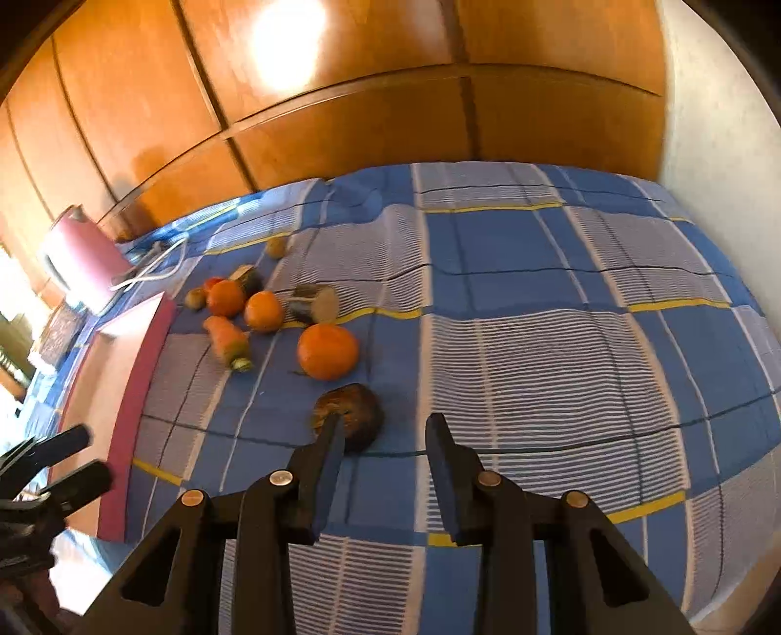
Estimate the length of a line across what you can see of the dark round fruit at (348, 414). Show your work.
Actual span: about 4.1 cm
Opposite edges: (318, 397), (378, 432)
Span in pixels = sqrt((378 - 318)^2 + (432 - 397)^2) = 69 px
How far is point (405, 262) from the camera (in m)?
0.258
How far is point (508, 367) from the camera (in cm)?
18.1
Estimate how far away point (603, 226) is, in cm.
24.7
